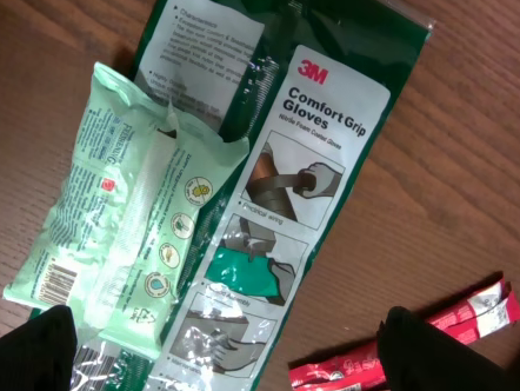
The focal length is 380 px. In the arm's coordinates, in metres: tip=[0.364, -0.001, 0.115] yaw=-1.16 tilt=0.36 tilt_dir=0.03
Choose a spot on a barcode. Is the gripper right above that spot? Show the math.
Barcode: at (59, 280)
Where the gripper would land: (195, 231)
Error right in the image ≈ -0.066 m
Error up in the image ≈ -0.020 m
Image right, in the arm's axes = (cos(yaw), sin(yaw)) = (cos(-1.16), sin(-1.16)) = (0.399, -0.917)
Image up, in the arm's axes = (-sin(yaw), cos(yaw)) = (0.917, 0.399)
Move = error right × image right + error up × image up = -0.066 × (0.399, -0.917) + (-0.020) × (0.917, 0.399) = (-0.045, 0.053) m
New position = tip + move = (0.364, -0.001) + (-0.045, 0.053) = (0.319, 0.052) m
Length of the move = √((-0.045)² + 0.053²) = 0.070 m
Lined up (within 0.02 m)? 0.070 ≥ 0.02, so no
